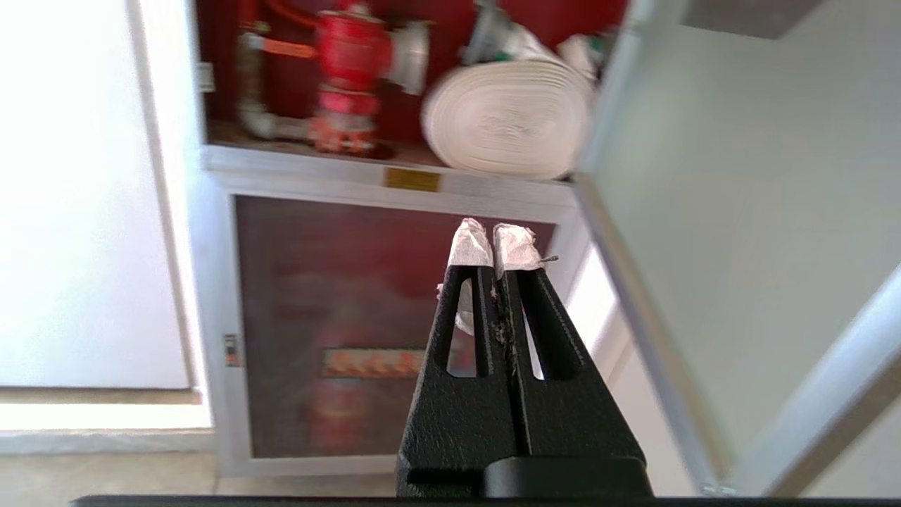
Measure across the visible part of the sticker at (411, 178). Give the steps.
Actual size ≈ 8.8 cm
Opposite edges: (384, 176), (439, 182)
Size in pixels = sqrt((439 - 384)^2 + (182 - 176)^2) = 55 px
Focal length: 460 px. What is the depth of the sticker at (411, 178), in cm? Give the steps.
Depth = focal length * actual size / size in pixels = 460 * 8.8 / 55 = 73.6 cm
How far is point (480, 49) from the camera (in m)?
0.685
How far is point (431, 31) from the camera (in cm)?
73.7
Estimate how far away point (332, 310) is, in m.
0.849
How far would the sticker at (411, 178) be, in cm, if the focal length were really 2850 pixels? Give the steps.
Depth = focal length * actual size / size in pixels = 2850 * 8.8 / 55 = 456.0 cm
